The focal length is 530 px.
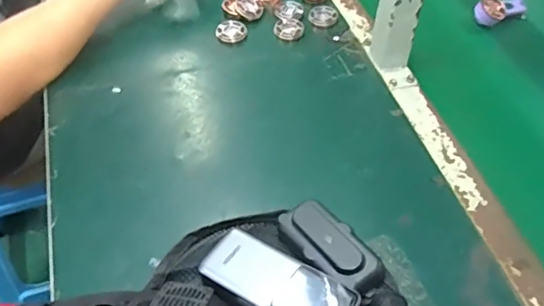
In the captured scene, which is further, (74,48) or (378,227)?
(74,48)

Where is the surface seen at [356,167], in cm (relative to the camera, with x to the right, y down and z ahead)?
(9.1, 1.5, 55.8)

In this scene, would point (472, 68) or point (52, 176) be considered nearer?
point (52, 176)

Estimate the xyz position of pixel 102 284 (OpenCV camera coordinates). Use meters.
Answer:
(-0.152, 0.118, 0.475)

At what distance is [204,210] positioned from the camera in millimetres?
537

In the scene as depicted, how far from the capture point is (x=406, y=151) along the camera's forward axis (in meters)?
0.57

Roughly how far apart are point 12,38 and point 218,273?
379 mm

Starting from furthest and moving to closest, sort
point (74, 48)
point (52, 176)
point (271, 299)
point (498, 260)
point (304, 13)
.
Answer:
1. point (304, 13)
2. point (74, 48)
3. point (52, 176)
4. point (498, 260)
5. point (271, 299)

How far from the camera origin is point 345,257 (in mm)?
440

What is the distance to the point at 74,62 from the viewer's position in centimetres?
66.6

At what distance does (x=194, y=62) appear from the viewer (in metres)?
0.67

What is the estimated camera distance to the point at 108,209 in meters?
0.54

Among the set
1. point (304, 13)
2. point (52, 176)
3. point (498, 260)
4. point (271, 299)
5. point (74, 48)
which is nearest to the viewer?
point (271, 299)

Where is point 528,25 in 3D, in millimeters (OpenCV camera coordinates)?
(367, -183, 744)

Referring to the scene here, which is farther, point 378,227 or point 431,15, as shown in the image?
point 431,15

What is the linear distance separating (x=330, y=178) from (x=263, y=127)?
10.3 centimetres

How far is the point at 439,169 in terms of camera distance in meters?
0.55

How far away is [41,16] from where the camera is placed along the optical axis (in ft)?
2.09

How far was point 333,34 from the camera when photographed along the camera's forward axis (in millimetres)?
715

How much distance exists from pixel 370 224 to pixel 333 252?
0.271 feet

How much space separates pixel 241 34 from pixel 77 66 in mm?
209

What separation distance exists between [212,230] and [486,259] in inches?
10.20

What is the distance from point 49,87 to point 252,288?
0.38 meters
